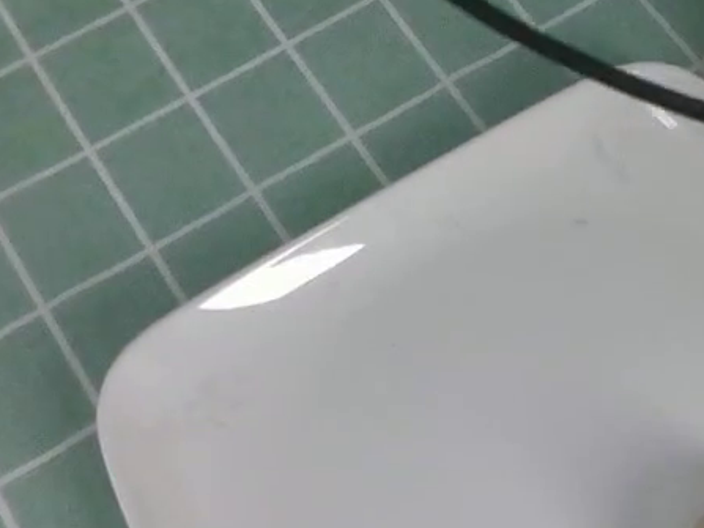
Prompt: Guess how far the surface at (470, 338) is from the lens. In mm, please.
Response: 482 mm

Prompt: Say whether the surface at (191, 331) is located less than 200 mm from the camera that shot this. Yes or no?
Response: no

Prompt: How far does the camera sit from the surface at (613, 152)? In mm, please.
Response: 500 mm

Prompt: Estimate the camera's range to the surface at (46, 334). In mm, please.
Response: 519 mm

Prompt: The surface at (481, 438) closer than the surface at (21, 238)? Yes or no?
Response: yes

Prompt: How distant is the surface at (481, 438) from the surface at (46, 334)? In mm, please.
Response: 157 mm

